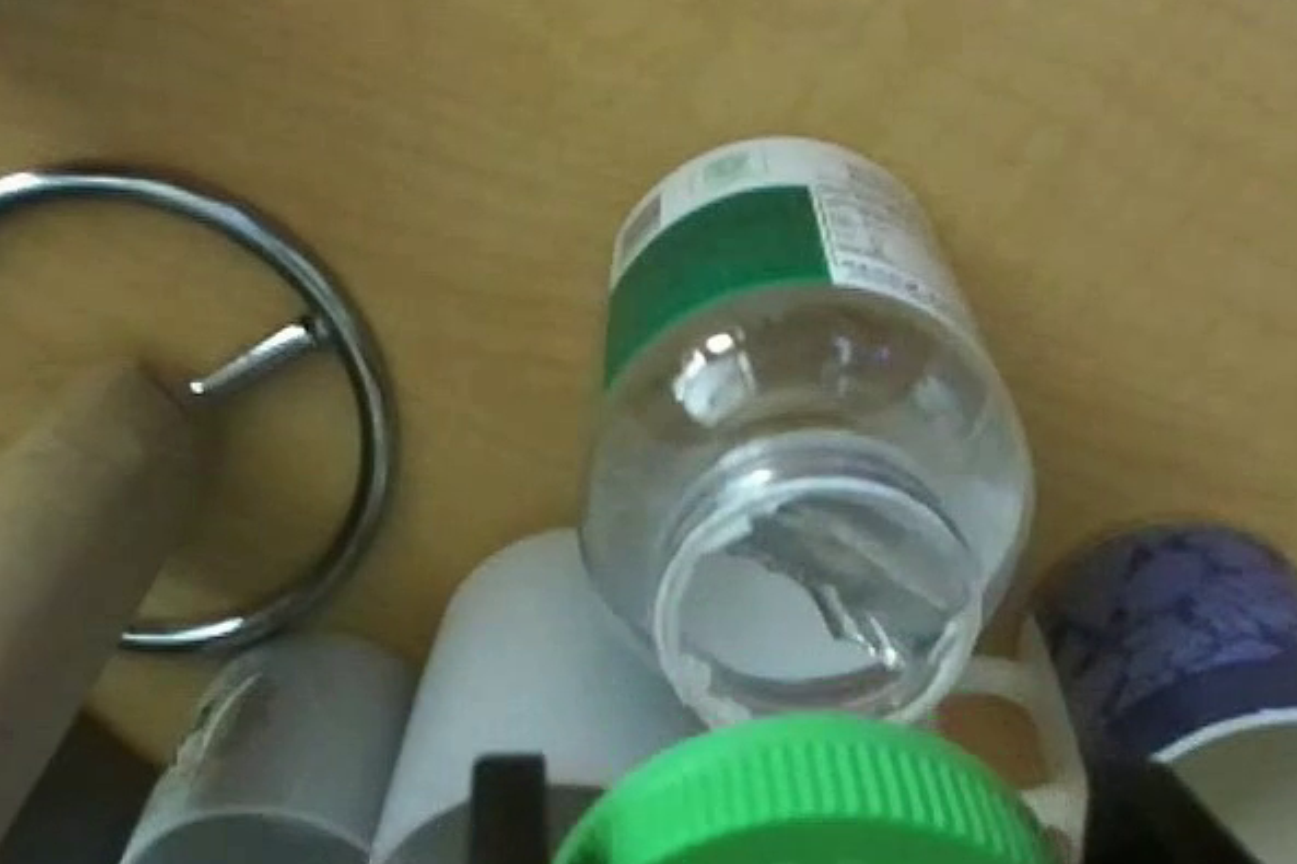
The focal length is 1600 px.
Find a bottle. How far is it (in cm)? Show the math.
Pixel: (814, 462)
Edge pixels: (598, 430), (1020, 430)
Span in pixels = 1020 − 598 = 422 px
Physical span ≈ 7.4 cm
Distance = focal length × physical span ÷ span in pixels = 1600 × 7.4 ÷ 422 = 28.1 cm
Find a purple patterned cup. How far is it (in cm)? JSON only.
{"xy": [1212, 670], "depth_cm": 34.8}
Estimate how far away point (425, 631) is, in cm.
43.8
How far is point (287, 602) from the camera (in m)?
0.426
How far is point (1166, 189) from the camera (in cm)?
36.6
